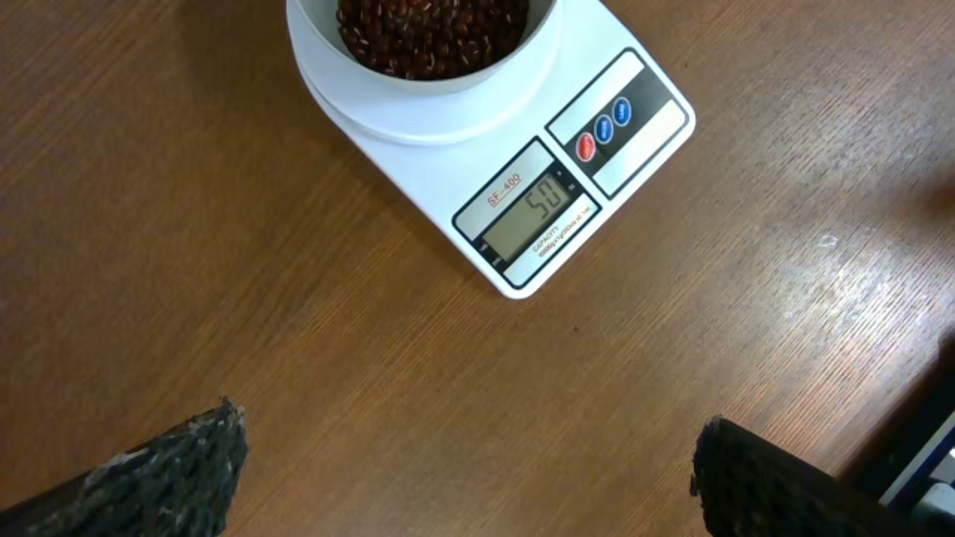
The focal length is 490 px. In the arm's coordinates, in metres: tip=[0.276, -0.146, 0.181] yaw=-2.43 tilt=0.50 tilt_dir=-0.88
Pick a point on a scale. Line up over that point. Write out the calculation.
Scale: pixel (518, 157)
Going straight down, the gripper lands at: (472, 339)
Gap right in the image ≈ 0.024 m
Gap up in the image ≈ 0.103 m
Image right, in the arm's axes = (cos(yaw), sin(yaw)) = (cos(-2.43), sin(-2.43)) = (-0.757, -0.653)
Image up, in the arm's axes = (-sin(yaw), cos(yaw)) = (0.653, -0.757)
Move = gap right * image right + gap up * image up = 0.024 * (-0.757, -0.653) + 0.103 * (0.653, -0.757) = (0.049, -0.094) m
New position = tip + move = (0.276, -0.146) + (0.049, -0.094) = (0.325, -0.240) m
Length of the move = sqrt(0.049^2 + (-0.094)^2) = 0.106 m
Lined up before the move (within 0.02 m)? 0.106 >= 0.02, so no
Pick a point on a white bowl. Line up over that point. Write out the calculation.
White bowl: pixel (439, 88)
Going straight down, the gripper lands at: (472, 339)
Gap right in the image ≈ -0.017 m
Gap up in the image ≈ 0.119 m
Image right, in the arm's axes = (cos(yaw), sin(yaw)) = (cos(-2.43), sin(-2.43)) = (-0.757, -0.653)
Image up, in the arm's axes = (-sin(yaw), cos(yaw)) = (0.653, -0.757)
Move = gap right * image right + gap up * image up = -0.017 * (-0.757, -0.653) + 0.119 * (0.653, -0.757) = (0.091, -0.079) m
New position = tip + move = (0.276, -0.146) + (0.091, -0.079) = (0.367, -0.225) m
Length of the move = sqrt(0.091^2 + (-0.079)^2) = 0.121 m
Lined up before the move (within 0.02 m)? 0.121 >= 0.02, so no
